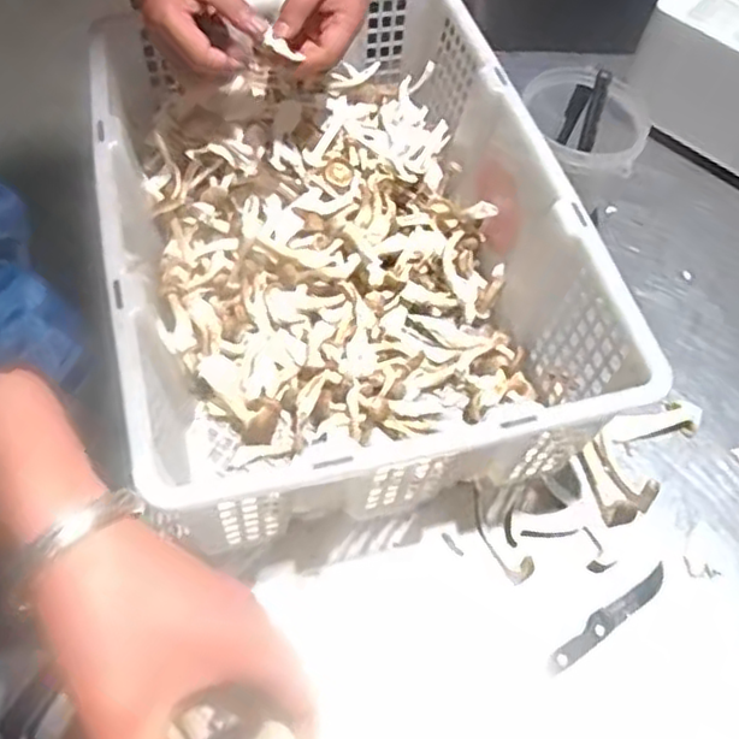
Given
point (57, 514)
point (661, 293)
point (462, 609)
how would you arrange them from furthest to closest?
point (661, 293) > point (462, 609) > point (57, 514)

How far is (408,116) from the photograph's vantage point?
2.637 feet

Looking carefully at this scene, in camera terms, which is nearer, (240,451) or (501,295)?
(240,451)

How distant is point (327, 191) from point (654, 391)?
13.57 inches

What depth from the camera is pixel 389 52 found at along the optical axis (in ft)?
2.69

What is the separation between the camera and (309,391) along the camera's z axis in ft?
2.22

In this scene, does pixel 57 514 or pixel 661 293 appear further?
pixel 661 293

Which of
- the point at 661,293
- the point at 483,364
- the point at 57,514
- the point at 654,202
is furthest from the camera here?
the point at 654,202

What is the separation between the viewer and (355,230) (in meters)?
0.72

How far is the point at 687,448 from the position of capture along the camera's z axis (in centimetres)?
71.4

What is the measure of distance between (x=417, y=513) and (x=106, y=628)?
0.40 meters

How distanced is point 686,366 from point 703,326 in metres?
0.05

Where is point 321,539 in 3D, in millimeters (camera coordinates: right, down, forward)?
(-38, 129, 641)

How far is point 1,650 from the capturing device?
43.2 cm

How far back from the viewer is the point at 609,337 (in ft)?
1.94

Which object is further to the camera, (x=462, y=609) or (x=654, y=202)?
(x=654, y=202)

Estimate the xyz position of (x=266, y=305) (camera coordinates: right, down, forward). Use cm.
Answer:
(-9.3, -6.0, 70.6)

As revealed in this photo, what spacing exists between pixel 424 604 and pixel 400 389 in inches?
6.68

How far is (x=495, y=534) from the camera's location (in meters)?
0.65

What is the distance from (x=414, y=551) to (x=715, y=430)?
0.30 m

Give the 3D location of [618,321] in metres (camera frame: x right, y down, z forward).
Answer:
(0.181, -0.037, 0.579)

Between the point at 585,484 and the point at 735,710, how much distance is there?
180 mm

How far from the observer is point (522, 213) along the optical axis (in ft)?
2.35
